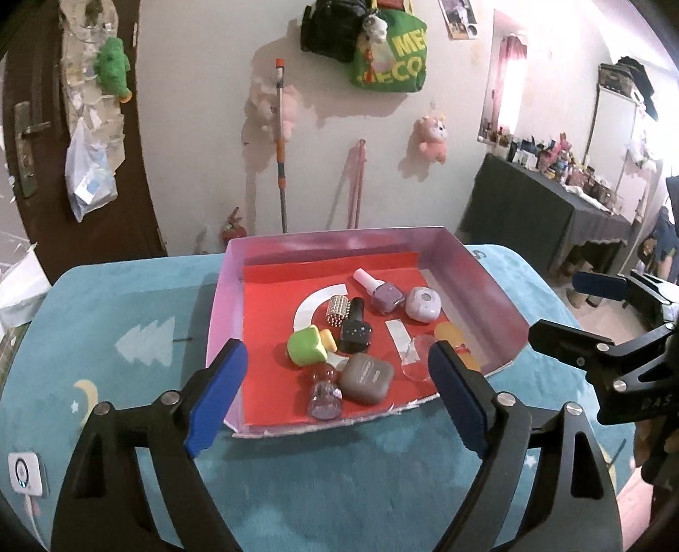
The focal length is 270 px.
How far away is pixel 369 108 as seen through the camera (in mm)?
1042

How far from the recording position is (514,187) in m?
1.11

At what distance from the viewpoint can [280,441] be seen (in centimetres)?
20.1

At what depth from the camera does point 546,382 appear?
0.25 meters

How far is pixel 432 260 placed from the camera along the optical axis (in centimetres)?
41.5

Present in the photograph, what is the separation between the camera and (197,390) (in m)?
0.07

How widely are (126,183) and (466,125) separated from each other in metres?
1.70

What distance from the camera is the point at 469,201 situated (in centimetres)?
148.8

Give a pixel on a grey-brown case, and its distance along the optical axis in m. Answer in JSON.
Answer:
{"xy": [367, 379], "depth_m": 0.237}

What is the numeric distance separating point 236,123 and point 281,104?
250 millimetres

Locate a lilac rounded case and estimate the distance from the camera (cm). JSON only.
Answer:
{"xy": [422, 304], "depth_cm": 31.1}

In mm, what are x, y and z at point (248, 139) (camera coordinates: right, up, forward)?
(-408, 612, 1032)

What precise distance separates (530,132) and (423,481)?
192.6cm

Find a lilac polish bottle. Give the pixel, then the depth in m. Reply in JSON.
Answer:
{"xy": [382, 292], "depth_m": 0.333}

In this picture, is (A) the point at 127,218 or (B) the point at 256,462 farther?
(A) the point at 127,218

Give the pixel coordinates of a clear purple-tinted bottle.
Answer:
(325, 398)

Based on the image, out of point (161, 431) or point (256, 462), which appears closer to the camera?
point (161, 431)

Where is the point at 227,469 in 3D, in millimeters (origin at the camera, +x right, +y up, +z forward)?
(-96, -169, 171)

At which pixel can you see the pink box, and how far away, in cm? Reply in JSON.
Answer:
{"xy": [339, 247], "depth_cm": 36.0}

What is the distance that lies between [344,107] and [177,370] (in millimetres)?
1179

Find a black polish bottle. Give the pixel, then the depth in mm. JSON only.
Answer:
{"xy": [356, 329], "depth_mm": 283}

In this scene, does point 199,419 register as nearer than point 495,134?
Yes

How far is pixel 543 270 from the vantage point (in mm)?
983
